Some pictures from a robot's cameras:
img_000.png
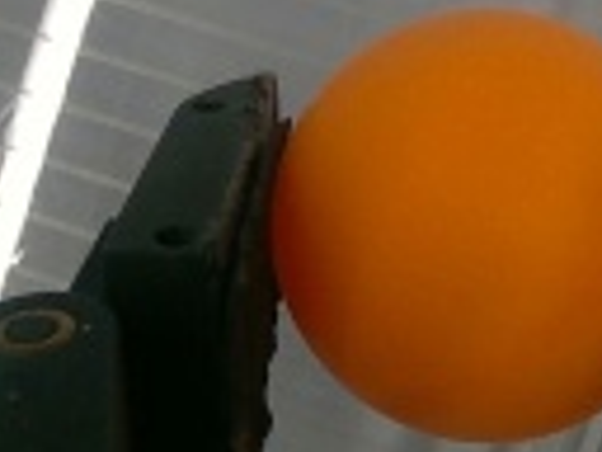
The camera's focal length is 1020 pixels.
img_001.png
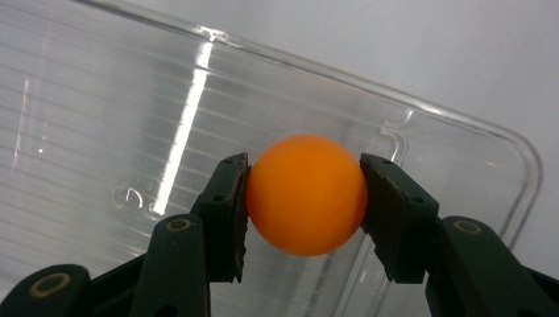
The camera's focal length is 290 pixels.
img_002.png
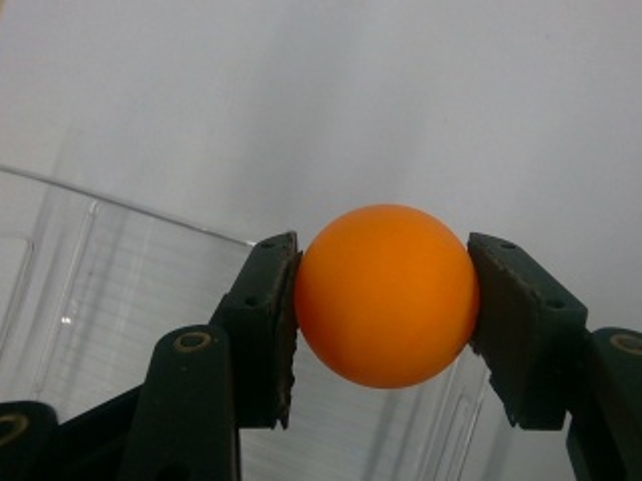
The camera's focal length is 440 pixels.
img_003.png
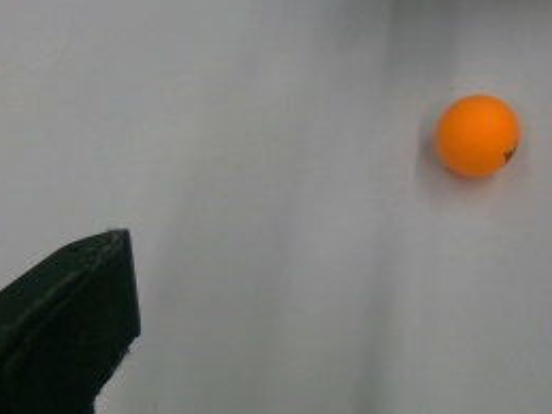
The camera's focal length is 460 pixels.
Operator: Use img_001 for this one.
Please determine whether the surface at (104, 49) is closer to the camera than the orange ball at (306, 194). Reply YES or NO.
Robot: NO.
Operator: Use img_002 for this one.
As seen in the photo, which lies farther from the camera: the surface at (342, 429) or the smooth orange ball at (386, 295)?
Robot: The surface at (342, 429).
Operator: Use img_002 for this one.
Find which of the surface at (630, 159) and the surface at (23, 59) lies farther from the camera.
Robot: The surface at (23, 59).
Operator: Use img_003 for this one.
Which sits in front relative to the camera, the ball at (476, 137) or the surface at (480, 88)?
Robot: The ball at (476, 137).
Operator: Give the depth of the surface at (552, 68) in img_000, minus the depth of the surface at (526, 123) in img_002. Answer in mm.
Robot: -150 millimeters.
